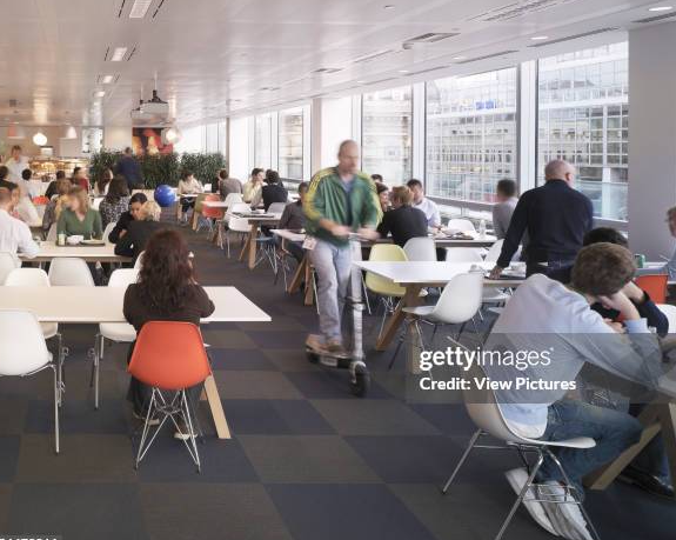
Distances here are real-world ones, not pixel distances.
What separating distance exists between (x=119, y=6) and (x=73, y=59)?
14.6 feet

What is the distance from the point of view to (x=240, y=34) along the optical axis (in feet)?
32.0

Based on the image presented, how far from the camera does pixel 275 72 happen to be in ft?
45.3

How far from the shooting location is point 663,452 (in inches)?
179

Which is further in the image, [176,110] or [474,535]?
[176,110]

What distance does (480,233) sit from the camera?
10.4m

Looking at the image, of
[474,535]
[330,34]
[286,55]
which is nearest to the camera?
[474,535]

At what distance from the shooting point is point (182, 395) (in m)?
5.06

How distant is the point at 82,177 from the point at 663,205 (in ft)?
35.9

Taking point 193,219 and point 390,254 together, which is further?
point 193,219

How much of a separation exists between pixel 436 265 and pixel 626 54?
4499mm

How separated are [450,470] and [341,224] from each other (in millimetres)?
2427

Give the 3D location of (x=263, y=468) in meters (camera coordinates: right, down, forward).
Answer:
(-0.36, 0.98, 4.78)

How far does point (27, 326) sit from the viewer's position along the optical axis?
4.82m

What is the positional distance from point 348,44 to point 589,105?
311cm

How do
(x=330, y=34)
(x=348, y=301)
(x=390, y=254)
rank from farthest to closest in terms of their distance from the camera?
(x=330, y=34)
(x=390, y=254)
(x=348, y=301)

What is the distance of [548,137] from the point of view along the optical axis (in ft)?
41.5

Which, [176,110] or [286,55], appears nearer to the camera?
[286,55]

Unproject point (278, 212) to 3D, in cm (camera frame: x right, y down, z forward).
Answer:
(-88, -84, 1417)

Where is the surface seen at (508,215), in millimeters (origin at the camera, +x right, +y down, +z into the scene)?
(1627, -516, 9255)

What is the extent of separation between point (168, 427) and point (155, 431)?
131mm

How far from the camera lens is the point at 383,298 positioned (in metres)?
9.08

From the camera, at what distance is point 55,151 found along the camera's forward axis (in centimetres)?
3558
